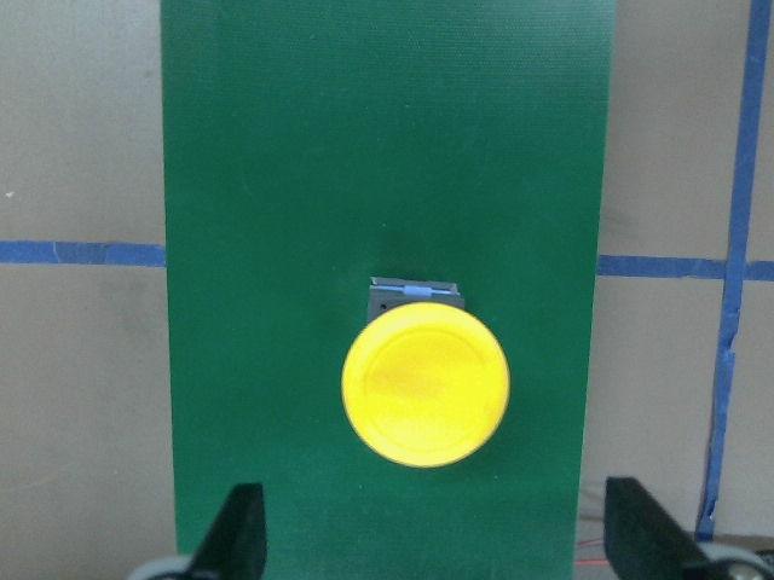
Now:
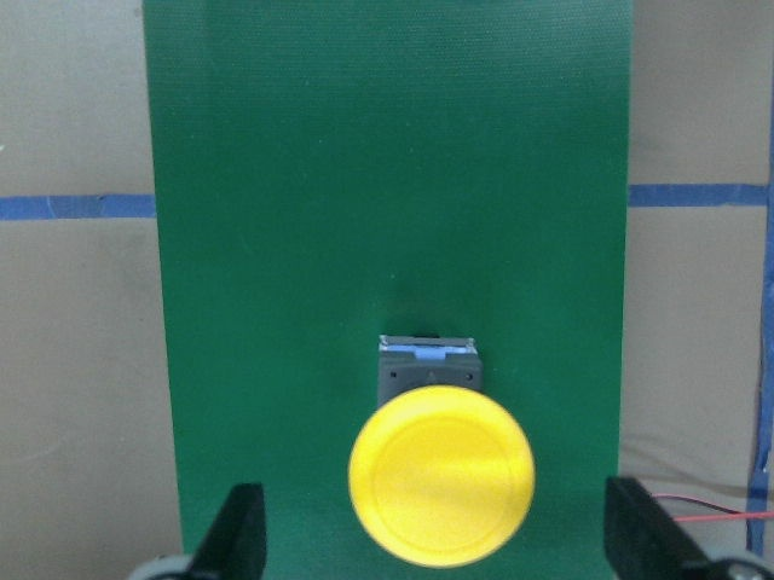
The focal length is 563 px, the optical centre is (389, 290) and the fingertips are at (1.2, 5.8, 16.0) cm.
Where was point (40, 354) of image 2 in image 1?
[38, 390]
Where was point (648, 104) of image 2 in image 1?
[621, 182]
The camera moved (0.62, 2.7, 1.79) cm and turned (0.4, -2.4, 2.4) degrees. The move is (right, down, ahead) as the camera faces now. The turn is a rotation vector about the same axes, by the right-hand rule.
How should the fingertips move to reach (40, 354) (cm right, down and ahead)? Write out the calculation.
Match in image 1: (38, 390)
Lens distortion: small
Without the rotation = (38, 390) rotated by (-0.4, 2.4, -2.4) degrees = (74, 405)
Parallax in y = 405 − 354 = 51 px
Pixels from centre = 405 − 290 = 115 px
Depth = (focal length × move down − pixels from centre × move ahead) / parallax = (563 × 2.7 − 115 × 1.79) / 51 = (1520.1 − 205.85) / 51 = 1314.25 / 51 = 25.8 cm
Right of the camera = (x − centre x) × depth / focal length = (40 − 389) × 25.8 / 563 = -16.0 cm
Down from the camera = (y − centre y) × depth / focal length = (354 − 290) × 25.8 / 563 = 2.9 cm
From the fingertips = (right, down, depth) − fingertips = (-16.0, 2.9, 25.8) − (1.2, 5.8, 16.0) = (-17.2, -2.9, 9.8) cm
Between the fingers? no
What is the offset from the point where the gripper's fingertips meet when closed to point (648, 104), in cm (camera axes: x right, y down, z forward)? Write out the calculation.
Match in image 1: (621, 182)
Lens distortion: small
Without the rotation = (621, 182) rotated by (-0.4, 2.4, -2.4) degrees = (644, 174)
Parallax in y = 174 − 104 = 70 px
Pixels from centre = 174 − 290 = -116 px
Depth = (focal length × move down − pixels from centre × move ahead) / parallax = (563 × 2.7 − (-116) × 1.79) / 70 = (1520.1 − (-207.64)) / 70 = 1727.74 / 70 = 24.7 cm
Right of the camera = (x − centre x) × depth / focal length = (648 − 389) × 24.7 / 563 = 11.4 cm
Down from the camera = (y − centre y) × depth / focal length = (104 − 290) × 24.7 / 563 = -8.2 cm
From the fingertips = (right, down, depth) − fingertips = (11.4, -8.2, 24.7) − (1.2, 5.8, 16.0) = (10.2, -14.0, 8.7) cm
Between the fingers? no
